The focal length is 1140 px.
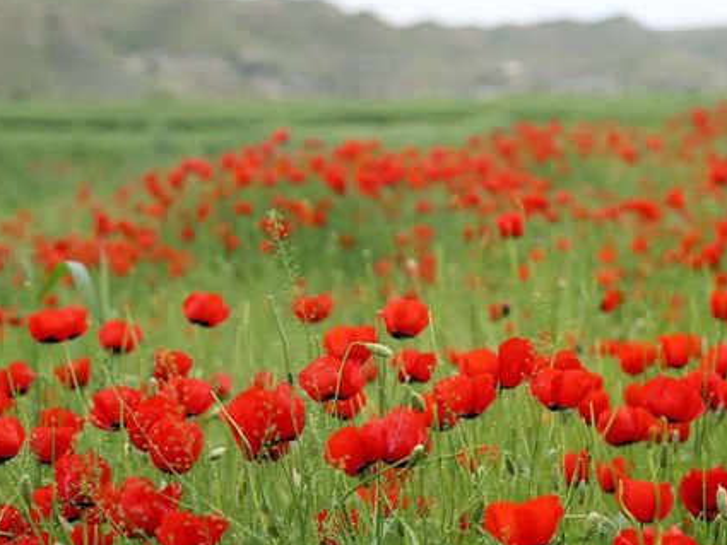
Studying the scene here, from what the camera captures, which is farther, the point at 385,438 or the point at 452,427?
the point at 452,427

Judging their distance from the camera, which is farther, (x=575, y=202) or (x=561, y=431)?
(x=575, y=202)

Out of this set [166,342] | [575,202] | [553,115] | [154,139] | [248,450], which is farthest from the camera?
[553,115]

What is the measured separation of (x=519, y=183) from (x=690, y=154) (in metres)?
3.39

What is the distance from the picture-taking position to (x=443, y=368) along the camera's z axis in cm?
284

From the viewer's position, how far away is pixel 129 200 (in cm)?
866

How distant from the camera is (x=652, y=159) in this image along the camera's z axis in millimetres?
9038

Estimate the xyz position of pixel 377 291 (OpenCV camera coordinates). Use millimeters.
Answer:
(51, 69, 4193)

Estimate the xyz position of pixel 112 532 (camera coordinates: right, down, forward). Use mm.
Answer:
(-332, 345, 1556)

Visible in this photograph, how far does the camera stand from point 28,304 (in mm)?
5233

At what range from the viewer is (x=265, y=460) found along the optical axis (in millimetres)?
1550

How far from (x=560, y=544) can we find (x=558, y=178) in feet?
25.3

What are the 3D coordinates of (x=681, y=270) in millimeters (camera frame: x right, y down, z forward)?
(1369, -7, 4826)

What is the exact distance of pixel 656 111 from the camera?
64.5 ft

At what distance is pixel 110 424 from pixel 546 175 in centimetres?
761

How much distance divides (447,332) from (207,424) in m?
0.68

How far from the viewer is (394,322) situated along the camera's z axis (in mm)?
1753

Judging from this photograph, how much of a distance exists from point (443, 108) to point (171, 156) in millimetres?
13650

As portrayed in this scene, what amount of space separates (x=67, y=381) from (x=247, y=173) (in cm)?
399

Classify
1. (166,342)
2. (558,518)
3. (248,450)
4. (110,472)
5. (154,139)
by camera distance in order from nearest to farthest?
(558,518), (248,450), (110,472), (166,342), (154,139)

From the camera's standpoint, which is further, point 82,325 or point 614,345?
point 614,345

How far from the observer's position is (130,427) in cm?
156

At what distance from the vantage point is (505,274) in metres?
4.30
